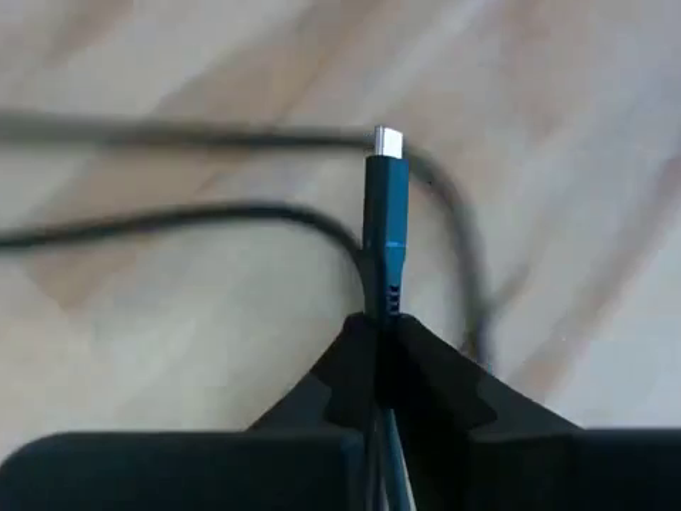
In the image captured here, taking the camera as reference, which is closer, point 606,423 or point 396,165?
point 396,165

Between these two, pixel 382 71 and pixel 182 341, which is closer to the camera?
pixel 182 341

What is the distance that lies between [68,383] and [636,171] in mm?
172

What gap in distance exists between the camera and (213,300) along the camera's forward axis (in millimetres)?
119

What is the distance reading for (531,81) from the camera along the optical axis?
0.147 metres

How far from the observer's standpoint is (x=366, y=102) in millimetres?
138

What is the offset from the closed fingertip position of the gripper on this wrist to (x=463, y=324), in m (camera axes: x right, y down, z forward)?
(0.023, 0.000, 0.016)

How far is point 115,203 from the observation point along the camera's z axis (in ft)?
0.402

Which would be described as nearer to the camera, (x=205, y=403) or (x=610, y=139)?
(x=205, y=403)

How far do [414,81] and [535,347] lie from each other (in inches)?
3.39

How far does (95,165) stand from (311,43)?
73 mm

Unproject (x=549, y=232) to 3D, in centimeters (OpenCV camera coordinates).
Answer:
(6.1, -0.7, 13.5)

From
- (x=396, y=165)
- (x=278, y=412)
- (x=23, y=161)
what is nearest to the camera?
(x=278, y=412)

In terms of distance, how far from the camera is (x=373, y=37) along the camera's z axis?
0.473 ft

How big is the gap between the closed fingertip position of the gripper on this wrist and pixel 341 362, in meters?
0.033

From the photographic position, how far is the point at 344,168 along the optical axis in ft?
0.434

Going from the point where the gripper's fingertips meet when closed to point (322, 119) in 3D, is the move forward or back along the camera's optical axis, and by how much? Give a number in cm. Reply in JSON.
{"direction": "forward", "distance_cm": 2.6}

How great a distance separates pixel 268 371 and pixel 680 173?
140 millimetres

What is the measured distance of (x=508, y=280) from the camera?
0.425ft

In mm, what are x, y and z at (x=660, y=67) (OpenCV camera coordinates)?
(108, -63, 154)

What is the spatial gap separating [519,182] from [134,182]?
0.363 ft

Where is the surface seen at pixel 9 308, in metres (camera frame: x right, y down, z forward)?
(-0.082, 0.013, 0.113)

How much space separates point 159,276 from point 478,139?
10.0 centimetres

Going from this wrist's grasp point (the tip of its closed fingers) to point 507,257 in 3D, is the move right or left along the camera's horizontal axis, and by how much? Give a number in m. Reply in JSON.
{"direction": "right", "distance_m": 0.037}

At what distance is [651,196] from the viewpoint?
14.1 cm

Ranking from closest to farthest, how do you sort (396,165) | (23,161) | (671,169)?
(396,165)
(23,161)
(671,169)

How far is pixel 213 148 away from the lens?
130mm
